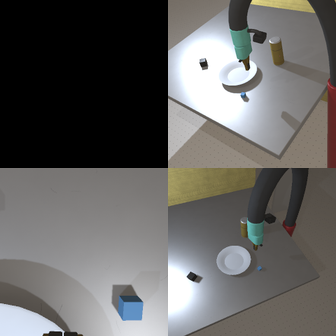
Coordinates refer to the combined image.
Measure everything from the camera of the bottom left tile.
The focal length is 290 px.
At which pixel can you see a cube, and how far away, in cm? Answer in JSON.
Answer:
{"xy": [130, 308], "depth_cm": 24.9}

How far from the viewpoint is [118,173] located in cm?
24.4

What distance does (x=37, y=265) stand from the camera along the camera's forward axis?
250mm

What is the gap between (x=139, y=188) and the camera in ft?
0.815

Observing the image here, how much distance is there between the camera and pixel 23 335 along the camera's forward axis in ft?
0.824

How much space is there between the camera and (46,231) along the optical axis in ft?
0.804

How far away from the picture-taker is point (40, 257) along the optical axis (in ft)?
0.815

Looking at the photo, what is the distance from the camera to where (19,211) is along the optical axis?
0.784 ft

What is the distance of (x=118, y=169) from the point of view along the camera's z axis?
0.799ft
